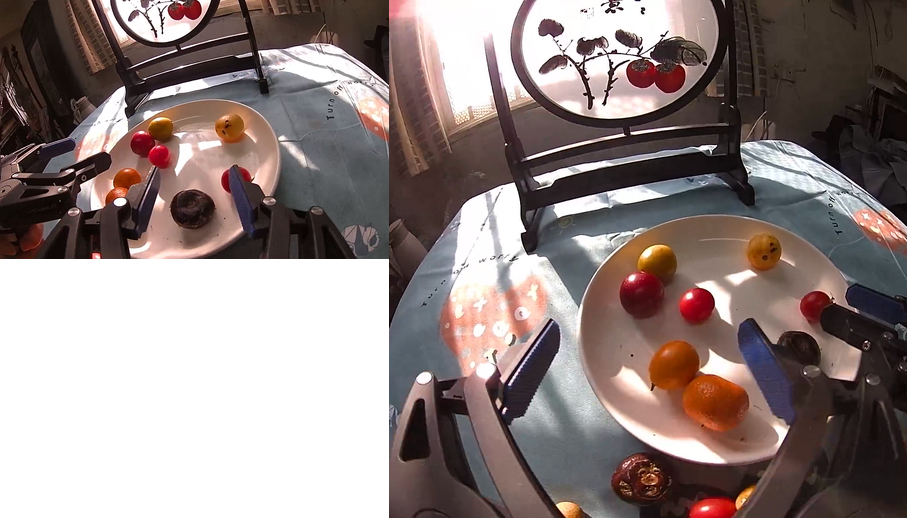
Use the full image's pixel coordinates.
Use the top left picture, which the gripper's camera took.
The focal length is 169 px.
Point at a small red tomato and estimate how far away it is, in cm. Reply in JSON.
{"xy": [159, 156], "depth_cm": 22.4}
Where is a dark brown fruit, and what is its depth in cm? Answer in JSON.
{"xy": [193, 209], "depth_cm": 14.5}
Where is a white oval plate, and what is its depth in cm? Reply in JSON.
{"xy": [269, 140], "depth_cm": 17.9}
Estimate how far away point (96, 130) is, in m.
0.410
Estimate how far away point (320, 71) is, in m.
0.277
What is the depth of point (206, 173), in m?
0.203
